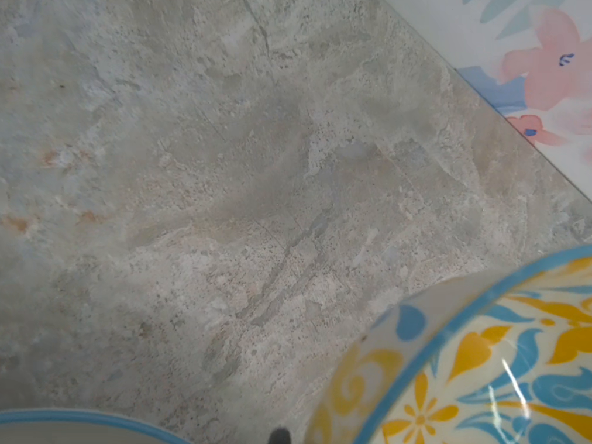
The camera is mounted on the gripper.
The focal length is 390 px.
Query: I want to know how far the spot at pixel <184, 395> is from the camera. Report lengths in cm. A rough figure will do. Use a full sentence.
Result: In camera coordinates, the spot at pixel <184, 395> has a depth of 18 centimetres.
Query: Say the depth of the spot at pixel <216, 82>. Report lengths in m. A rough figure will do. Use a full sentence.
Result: From the lens, the spot at pixel <216, 82> is about 0.19 metres away.
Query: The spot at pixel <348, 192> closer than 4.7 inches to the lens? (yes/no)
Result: no
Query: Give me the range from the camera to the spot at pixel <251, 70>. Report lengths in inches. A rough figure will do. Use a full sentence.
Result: The spot at pixel <251, 70> sits 8 inches from the camera.
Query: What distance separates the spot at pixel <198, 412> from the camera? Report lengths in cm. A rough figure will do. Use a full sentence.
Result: The distance from the camera to the spot at pixel <198, 412> is 18 centimetres.
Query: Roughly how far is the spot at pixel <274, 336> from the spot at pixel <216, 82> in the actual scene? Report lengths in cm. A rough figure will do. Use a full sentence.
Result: In the real scene, the spot at pixel <274, 336> and the spot at pixel <216, 82> are separated by 12 centimetres, point to point.
